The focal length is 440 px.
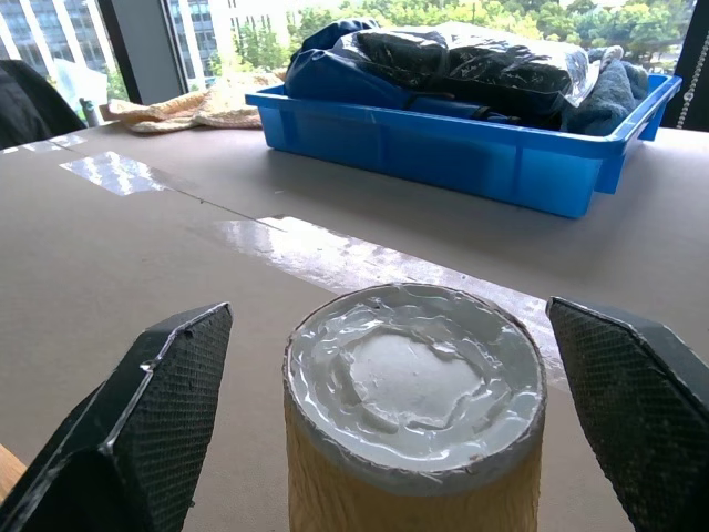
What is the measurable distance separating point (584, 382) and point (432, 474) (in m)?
0.039

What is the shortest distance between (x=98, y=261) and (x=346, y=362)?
0.918ft

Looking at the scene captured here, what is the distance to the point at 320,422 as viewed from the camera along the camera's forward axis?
0.074 m

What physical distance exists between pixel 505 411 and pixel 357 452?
25 mm

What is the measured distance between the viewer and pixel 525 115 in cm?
33.1

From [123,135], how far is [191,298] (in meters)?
0.504

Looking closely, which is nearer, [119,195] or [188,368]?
[188,368]

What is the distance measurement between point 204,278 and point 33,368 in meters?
0.098

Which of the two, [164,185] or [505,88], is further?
[164,185]

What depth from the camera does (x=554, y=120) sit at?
0.322 m

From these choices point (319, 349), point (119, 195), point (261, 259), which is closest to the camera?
point (319, 349)

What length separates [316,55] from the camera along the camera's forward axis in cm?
40.0

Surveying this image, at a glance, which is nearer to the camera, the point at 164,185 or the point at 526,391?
the point at 526,391

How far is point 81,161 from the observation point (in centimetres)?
55.1

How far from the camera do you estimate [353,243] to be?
0.987 ft

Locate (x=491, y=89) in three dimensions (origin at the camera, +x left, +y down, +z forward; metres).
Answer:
(-0.110, -0.138, 0.337)

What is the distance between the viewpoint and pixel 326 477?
2.98 inches

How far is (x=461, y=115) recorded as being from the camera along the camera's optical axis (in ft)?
1.153

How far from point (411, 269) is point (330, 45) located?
27.8 cm

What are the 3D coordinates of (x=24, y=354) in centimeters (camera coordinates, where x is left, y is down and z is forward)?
(16.6, 4.4, 22.1)

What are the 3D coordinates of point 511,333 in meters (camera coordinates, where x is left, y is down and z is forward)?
(-0.029, 0.012, 0.079)

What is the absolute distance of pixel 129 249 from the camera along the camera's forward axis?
0.317 metres

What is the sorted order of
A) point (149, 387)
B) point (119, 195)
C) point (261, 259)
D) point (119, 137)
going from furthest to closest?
point (119, 137)
point (119, 195)
point (261, 259)
point (149, 387)
